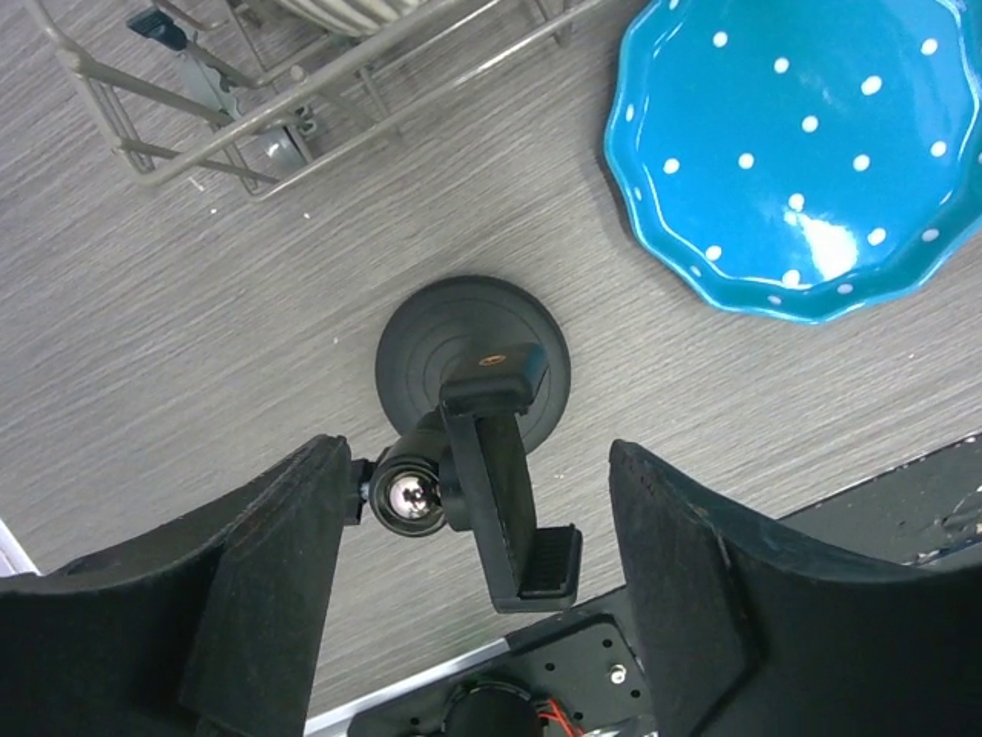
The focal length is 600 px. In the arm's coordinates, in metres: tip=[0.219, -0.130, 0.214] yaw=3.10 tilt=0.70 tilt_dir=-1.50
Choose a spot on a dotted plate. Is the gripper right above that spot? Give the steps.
Dotted plate: at (795, 138)
Going straight down, the gripper lands at: (483, 432)
Offset right in the image ≈ 0.142 m
Offset up in the image ≈ 0.107 m
Image right, in the arm's axes = (cos(yaw), sin(yaw)) = (cos(3.10), sin(3.10)) = (-0.999, 0.042)
Image up, in the arm's axes = (-sin(yaw), cos(yaw)) = (-0.042, -0.999)
Move = offset right · image right + offset up · image up = 0.142 · (-0.999, 0.042) + 0.107 · (-0.042, -0.999) = (-0.146, -0.101) m
Target = tip + move = (0.219, -0.130) + (-0.146, -0.101) = (0.073, -0.231) m
Distance to move = √((-0.146)² + (-0.101)²) = 0.178 m
Lined up (within 0.02 m)? 0.178 ≥ 0.02, so no
